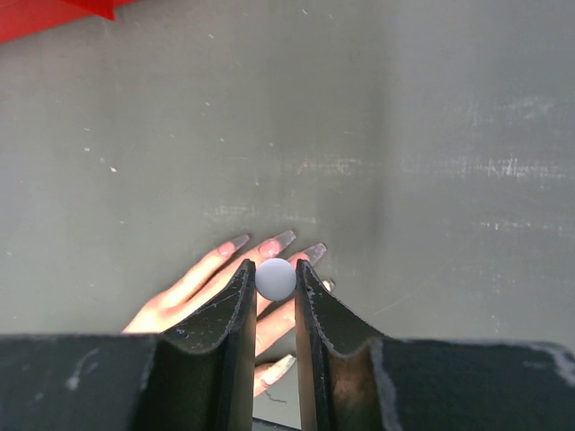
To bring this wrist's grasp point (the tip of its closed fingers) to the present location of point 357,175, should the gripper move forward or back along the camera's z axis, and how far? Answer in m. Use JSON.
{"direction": "forward", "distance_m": 0.041}

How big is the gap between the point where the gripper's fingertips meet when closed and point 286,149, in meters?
0.08

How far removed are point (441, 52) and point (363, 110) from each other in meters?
0.04

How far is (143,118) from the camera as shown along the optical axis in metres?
0.23

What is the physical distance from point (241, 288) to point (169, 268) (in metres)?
0.16

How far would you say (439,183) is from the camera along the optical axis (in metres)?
0.18

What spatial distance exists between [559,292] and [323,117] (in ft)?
0.48

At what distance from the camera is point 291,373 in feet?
0.76

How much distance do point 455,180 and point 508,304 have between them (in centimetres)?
6.9

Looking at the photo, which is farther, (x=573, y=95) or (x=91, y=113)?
(x=91, y=113)

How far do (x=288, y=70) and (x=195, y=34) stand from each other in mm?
64

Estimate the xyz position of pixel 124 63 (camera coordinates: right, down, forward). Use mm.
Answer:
(-107, -102, 229)

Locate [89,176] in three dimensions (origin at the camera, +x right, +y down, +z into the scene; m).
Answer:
(-0.147, -0.031, 0.259)

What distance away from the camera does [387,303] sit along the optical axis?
0.651 feet

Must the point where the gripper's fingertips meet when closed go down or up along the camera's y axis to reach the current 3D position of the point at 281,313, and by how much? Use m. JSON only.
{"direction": "down", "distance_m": 0.036}

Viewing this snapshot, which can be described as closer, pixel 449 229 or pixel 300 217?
pixel 449 229

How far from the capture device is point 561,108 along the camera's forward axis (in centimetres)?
15.3

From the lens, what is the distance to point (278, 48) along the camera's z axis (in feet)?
0.63

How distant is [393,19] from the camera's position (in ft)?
0.56

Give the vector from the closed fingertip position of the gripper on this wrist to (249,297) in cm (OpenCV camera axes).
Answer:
(-0.7, 0.3, -4.8)

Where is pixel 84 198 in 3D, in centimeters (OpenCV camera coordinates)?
(-15.4, -1.5, 26.5)

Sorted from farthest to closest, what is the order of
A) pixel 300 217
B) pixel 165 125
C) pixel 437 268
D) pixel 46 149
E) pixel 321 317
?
pixel 46 149, pixel 165 125, pixel 300 217, pixel 437 268, pixel 321 317

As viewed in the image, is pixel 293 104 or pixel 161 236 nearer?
pixel 293 104

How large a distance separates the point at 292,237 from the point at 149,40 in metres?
0.15

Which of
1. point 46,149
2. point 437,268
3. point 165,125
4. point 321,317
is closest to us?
point 321,317

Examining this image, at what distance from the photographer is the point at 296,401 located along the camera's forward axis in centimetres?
23.4

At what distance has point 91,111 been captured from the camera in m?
0.25
